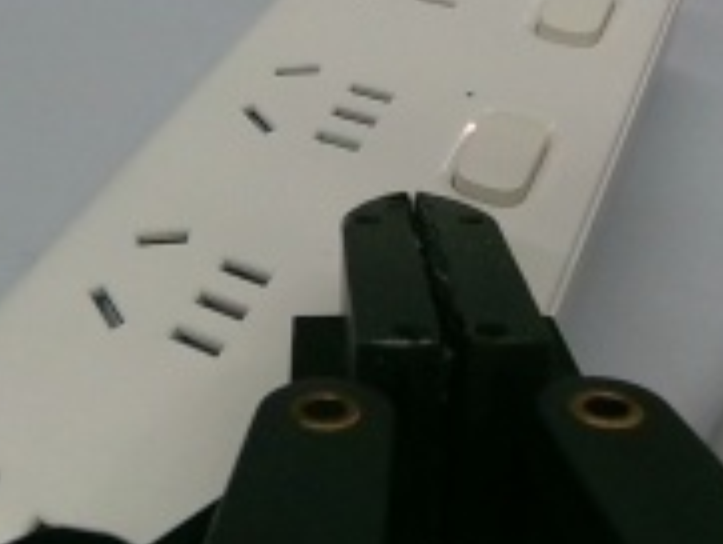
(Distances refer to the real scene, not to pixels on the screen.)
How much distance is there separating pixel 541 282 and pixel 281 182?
0.048m

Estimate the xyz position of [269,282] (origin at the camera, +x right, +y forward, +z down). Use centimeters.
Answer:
(-1.3, 11.9, 0.1)

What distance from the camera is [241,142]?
137mm

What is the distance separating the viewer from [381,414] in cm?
7.1

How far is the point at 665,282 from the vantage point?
153 mm

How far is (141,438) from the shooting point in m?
0.104

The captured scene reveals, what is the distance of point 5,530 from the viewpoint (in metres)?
0.097

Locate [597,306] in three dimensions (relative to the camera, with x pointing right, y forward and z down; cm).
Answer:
(4.0, 15.1, 0.6)

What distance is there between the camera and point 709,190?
6.59 inches

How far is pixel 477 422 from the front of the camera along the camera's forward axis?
0.252 ft

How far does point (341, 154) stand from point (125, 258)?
0.037 metres

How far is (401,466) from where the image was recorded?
7.8 cm

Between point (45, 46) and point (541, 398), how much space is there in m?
0.173

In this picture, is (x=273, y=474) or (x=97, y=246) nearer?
(x=273, y=474)

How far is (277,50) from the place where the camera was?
152mm

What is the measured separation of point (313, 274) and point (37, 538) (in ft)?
0.204

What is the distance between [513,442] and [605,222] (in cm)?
9.4

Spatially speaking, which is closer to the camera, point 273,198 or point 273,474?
point 273,474

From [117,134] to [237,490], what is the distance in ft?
0.445

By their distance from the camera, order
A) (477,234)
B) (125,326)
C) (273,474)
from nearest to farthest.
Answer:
(273,474)
(477,234)
(125,326)

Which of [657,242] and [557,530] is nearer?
[557,530]

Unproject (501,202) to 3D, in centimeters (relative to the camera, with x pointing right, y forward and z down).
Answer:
(2.0, 12.7, -1.0)

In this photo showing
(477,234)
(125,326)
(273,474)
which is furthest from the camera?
(125,326)
